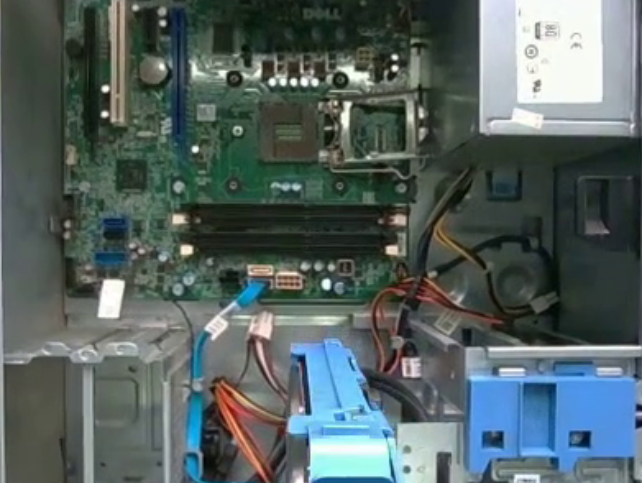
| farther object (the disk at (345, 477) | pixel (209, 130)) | Pixel (209, 130) |
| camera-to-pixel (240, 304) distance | 40.8 cm |
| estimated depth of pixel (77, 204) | 45.0 cm |
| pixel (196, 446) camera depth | 39.1 cm |
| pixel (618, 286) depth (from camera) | 35.6 cm |
